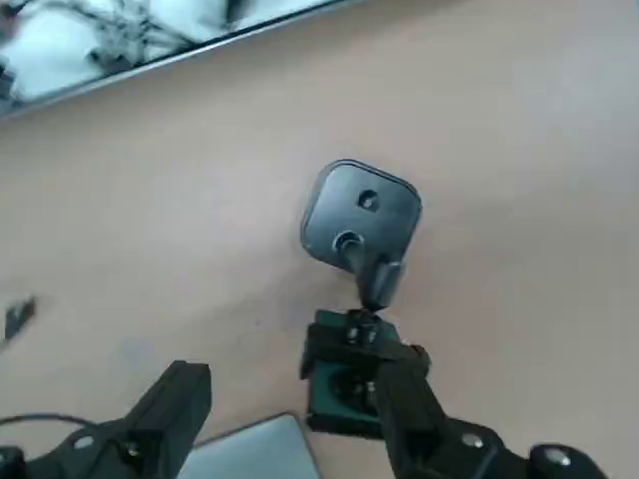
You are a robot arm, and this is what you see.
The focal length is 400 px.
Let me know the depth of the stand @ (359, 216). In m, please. 0.45 m
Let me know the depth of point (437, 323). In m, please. 0.48 m
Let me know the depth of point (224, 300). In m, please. 0.47 m
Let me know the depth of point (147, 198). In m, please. 0.46 m
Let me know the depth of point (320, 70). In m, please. 0.46 m
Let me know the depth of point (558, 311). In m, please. 0.49 m
